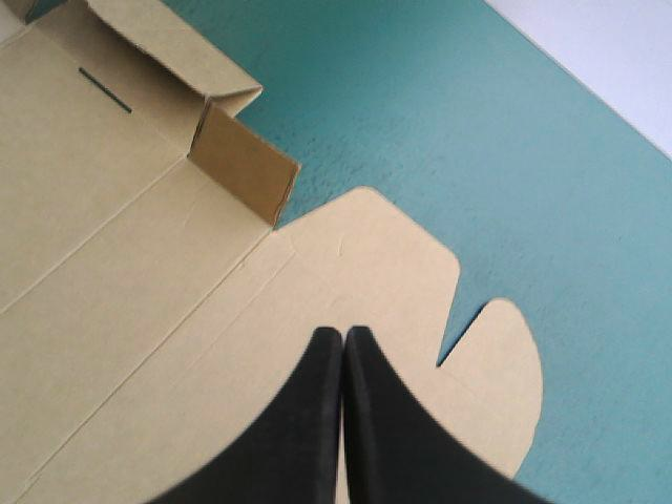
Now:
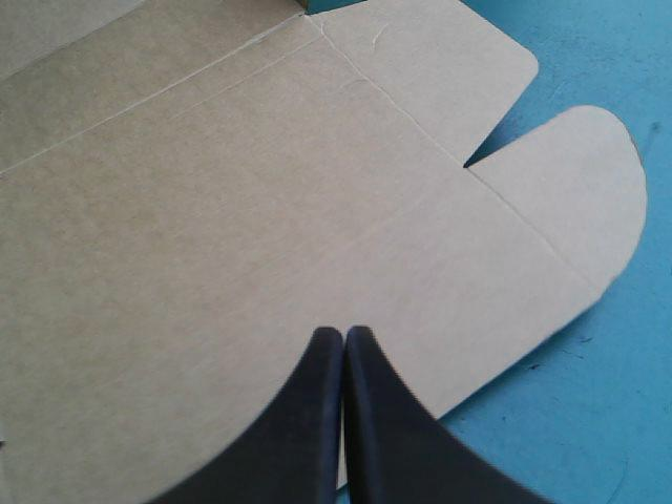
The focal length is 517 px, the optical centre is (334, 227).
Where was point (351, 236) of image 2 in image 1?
out of view
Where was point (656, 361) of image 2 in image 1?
out of view
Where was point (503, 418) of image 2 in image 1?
out of view
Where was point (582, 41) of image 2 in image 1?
[490, 279]
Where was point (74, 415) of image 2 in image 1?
out of view
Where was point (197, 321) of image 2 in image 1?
out of view
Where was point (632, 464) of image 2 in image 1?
out of view
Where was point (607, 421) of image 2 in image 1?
out of view
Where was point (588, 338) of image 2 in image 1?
out of view
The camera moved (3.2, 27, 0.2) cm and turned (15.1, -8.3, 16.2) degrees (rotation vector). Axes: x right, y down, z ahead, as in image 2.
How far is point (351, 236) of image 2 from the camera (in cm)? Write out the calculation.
Same point in image 1: out of view, so can't triangulate
Estimated depth ≈ 27.6 cm
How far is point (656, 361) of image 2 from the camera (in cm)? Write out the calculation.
Same point in image 1: out of view, so can't triangulate
Estimated depth ≈ 27.0 cm
